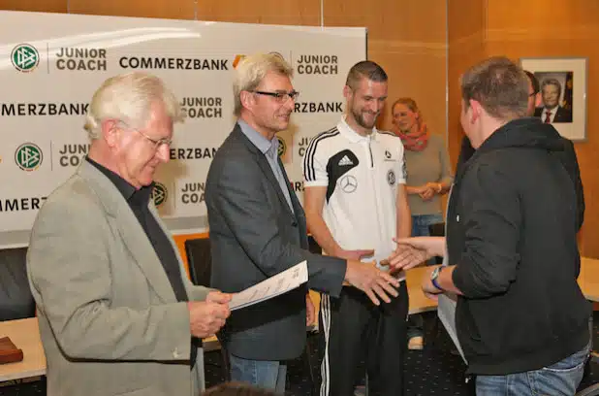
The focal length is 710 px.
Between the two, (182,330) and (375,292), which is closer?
(182,330)

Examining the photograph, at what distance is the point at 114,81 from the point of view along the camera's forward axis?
1804 mm

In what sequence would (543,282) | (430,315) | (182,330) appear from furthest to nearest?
(430,315)
(543,282)
(182,330)

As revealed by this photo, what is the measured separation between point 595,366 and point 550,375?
314 cm

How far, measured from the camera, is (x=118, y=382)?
5.90 ft

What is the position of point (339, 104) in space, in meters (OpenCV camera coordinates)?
(0.31, -0.71, 5.39)

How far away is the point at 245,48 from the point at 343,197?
6.59 feet

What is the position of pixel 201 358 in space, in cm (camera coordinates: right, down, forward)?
(-29, 48, 212)

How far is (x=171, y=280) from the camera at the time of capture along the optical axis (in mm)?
1952

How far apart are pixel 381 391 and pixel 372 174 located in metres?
1.07

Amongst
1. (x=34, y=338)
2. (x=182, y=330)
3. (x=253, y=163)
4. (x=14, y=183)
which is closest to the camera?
(x=182, y=330)

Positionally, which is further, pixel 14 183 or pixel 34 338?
pixel 14 183

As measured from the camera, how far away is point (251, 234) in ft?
8.20

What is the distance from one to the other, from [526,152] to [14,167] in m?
3.30

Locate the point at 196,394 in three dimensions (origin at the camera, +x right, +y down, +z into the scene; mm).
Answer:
(-290, 551, 1986)

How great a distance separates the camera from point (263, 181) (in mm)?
2557

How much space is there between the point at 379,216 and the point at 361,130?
45 centimetres

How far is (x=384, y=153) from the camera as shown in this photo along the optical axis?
3.59 meters

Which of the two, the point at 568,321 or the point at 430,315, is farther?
the point at 430,315

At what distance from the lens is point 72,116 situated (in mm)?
4535

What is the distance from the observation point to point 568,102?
6.50m

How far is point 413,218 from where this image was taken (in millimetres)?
5613

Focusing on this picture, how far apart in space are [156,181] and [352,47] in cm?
182
